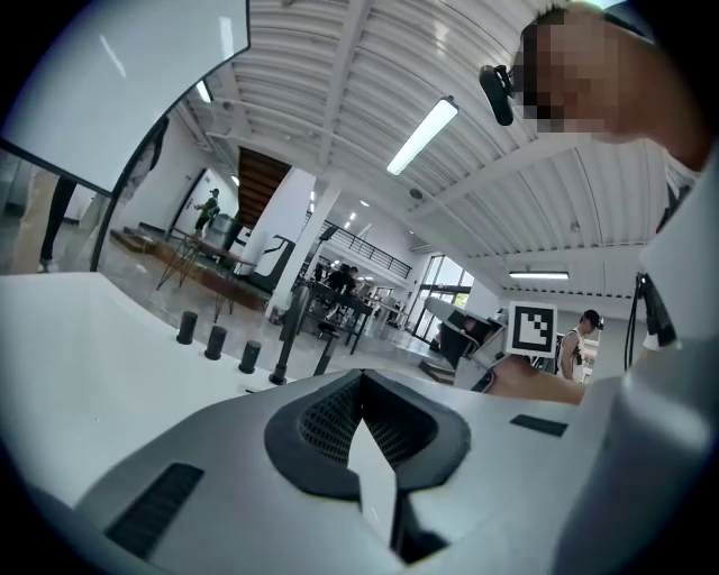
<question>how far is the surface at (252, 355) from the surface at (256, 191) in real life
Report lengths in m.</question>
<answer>Around 4.568 metres</answer>
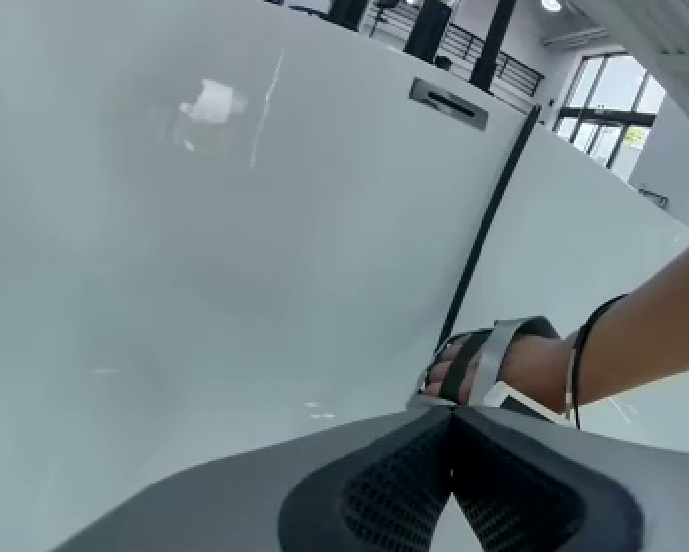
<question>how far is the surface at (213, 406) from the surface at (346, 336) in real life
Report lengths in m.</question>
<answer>Around 0.254 metres</answer>
